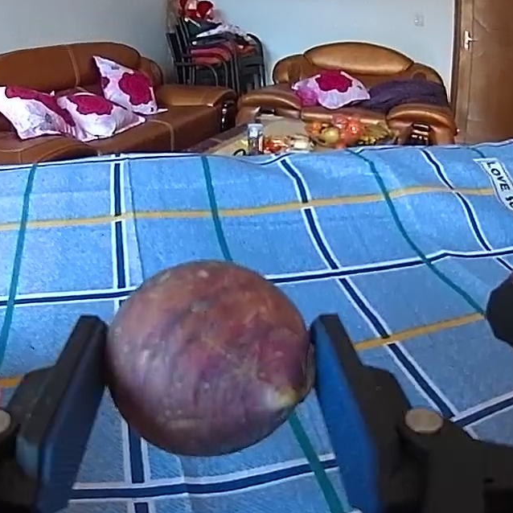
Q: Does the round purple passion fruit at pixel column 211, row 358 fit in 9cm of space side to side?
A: yes
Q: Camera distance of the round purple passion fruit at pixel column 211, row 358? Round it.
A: The round purple passion fruit at pixel column 211, row 358 lies at roughly 10cm from the camera.
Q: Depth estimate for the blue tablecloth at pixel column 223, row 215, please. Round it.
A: The blue tablecloth at pixel column 223, row 215 appears at a camera distance of 39cm.
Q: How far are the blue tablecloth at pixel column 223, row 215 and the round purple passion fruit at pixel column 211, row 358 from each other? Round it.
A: The 3D distance between the blue tablecloth at pixel column 223, row 215 and the round purple passion fruit at pixel column 211, row 358 comes to 30cm.
